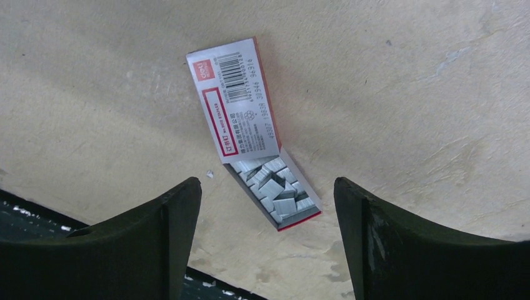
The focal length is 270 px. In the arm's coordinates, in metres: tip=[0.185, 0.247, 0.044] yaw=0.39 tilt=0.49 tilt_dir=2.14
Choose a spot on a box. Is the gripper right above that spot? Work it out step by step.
Box: at (225, 65)
Going straight down, the gripper lands at: (271, 162)
Error right in the picture ≈ -0.024 m
Error up in the picture ≈ 0.058 m
Picture right, in the arm's axes = (cos(yaw), sin(yaw)) = (cos(0.39), sin(0.39)) = (0.925, 0.380)
Picture up, in the arm's axes = (-sin(yaw), cos(yaw)) = (-0.380, 0.925)
Move = error right × picture right + error up × picture up = -0.024 × (0.925, 0.380) + 0.058 × (-0.380, 0.925) = (-0.044, 0.045) m
Target = tip + move = (0.185, 0.247) + (-0.044, 0.045) = (0.141, 0.292) m
Length of the move = √((-0.044)² + 0.045²) = 0.063 m
Lined up (within 0.02 m)? 0.063 ≥ 0.02, so no
